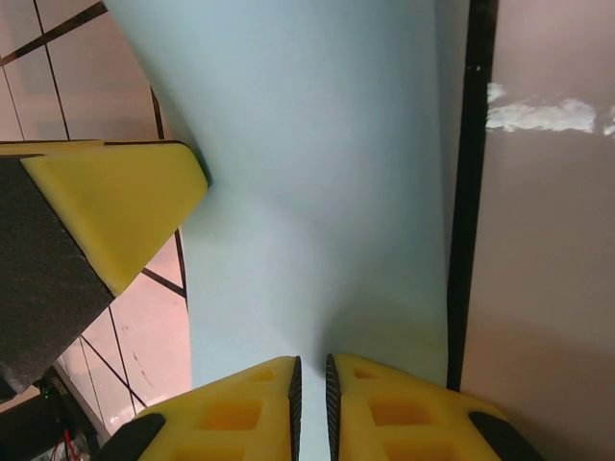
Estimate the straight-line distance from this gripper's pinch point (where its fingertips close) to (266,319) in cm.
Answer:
2.4

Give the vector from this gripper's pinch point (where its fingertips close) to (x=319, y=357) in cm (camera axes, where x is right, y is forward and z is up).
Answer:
(0.1, 0.4, 0.3)

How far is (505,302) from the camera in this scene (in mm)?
60

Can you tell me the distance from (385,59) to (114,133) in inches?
4.87

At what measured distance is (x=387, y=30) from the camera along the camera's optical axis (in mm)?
62

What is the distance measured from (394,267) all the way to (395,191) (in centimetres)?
1.5

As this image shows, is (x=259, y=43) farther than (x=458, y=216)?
Yes

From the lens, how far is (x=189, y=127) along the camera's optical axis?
0.110m

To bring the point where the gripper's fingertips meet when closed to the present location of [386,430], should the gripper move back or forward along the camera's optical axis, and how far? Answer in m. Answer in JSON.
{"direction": "back", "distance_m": 0.034}

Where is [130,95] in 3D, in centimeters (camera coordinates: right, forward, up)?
(-6.1, 13.1, 4.8)

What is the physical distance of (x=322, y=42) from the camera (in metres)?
0.071

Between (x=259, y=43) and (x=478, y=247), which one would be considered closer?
(x=478, y=247)

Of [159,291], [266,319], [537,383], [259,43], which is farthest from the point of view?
[159,291]

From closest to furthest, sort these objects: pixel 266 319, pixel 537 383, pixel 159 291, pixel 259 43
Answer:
1. pixel 537 383
2. pixel 259 43
3. pixel 266 319
4. pixel 159 291

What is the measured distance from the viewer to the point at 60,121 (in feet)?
0.631

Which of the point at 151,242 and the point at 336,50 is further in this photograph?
the point at 151,242

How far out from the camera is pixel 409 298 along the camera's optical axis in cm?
7.2

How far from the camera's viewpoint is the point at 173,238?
0.138 metres

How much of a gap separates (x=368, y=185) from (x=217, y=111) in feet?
0.163

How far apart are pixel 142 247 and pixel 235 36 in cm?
5.4

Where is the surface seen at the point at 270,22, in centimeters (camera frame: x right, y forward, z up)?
(-0.8, 7.8, 4.4)

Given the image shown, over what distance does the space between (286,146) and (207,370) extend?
10.2 centimetres

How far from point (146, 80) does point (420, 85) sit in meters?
0.095

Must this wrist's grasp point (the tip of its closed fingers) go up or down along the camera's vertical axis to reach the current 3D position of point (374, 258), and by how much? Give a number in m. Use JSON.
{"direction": "up", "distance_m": 0.030}

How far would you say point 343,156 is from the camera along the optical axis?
0.075m

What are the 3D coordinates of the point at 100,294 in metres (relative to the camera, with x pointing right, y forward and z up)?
(-0.048, 0.087, -0.014)

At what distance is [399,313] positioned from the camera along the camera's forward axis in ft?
0.246
